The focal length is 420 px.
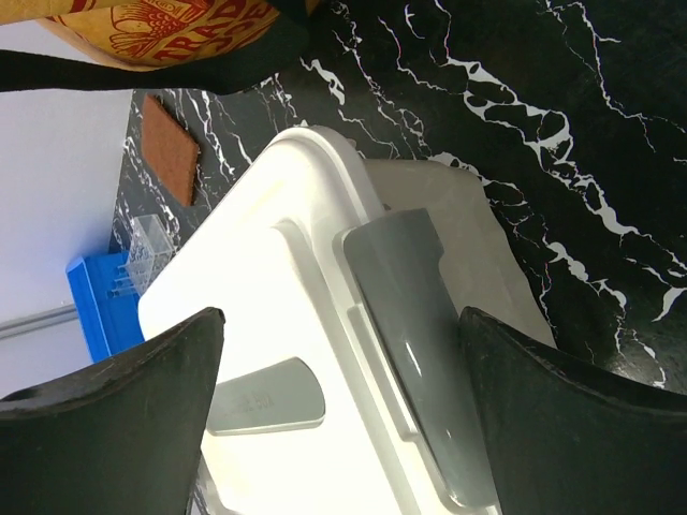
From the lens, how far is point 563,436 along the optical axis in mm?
78

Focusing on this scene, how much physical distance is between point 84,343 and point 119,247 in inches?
12.23

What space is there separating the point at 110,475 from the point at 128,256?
748 mm

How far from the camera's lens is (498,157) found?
26.6 cm

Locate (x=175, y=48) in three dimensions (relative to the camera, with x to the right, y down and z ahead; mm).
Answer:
(-113, -141, 274)

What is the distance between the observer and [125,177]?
75.5 centimetres

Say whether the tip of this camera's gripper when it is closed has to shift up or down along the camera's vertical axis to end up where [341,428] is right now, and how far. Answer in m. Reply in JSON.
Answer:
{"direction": "down", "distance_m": 0.049}

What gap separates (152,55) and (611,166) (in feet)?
0.946

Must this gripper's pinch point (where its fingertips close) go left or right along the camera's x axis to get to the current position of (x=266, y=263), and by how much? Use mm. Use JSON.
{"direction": "left", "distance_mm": 33}

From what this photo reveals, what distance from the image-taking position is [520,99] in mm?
249

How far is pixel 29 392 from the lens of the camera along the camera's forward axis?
0.249ft

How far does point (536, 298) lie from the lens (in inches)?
10.60

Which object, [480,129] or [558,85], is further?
[480,129]

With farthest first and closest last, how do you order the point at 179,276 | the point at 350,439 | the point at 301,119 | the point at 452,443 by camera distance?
1. the point at 301,119
2. the point at 179,276
3. the point at 350,439
4. the point at 452,443

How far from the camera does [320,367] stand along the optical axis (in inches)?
6.80

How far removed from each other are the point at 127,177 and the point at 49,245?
0.236 m

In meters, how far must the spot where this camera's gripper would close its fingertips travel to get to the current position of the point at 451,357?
0.040

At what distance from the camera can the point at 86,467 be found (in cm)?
6.9

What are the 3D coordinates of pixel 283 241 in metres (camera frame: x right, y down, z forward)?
(-0.026, -0.008, 0.169)

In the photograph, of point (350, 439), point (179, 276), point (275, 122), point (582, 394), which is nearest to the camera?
point (582, 394)

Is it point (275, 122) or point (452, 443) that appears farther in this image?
point (275, 122)

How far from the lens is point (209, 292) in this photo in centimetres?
23.5

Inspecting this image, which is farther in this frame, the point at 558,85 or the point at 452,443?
the point at 558,85

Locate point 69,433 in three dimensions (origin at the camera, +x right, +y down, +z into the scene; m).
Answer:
(-0.043, 0.027, 0.065)

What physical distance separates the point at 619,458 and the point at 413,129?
0.275 meters

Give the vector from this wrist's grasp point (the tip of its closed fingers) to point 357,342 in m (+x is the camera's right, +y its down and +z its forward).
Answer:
(0.005, 0.010, 0.005)

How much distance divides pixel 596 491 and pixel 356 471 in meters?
0.118
